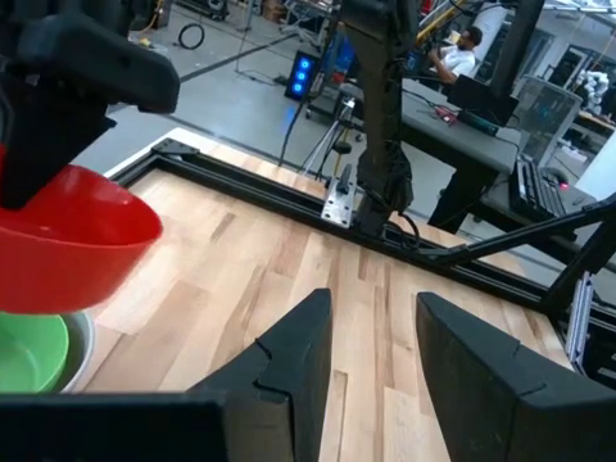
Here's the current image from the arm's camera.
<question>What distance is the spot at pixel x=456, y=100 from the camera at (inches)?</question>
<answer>About 46.5 inches from the camera.</answer>
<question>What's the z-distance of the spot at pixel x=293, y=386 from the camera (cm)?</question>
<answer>Estimated at 6.0 centimetres.</answer>
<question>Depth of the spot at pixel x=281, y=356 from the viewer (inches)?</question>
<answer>I'd estimate 2.7 inches.</answer>
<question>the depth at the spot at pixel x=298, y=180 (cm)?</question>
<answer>Roughly 82.2 centimetres.</answer>
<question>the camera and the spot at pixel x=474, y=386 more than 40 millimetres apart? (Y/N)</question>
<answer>Y</answer>
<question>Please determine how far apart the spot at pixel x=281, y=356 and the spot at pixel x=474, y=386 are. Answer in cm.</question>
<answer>Somewhere around 3.4 centimetres.</answer>
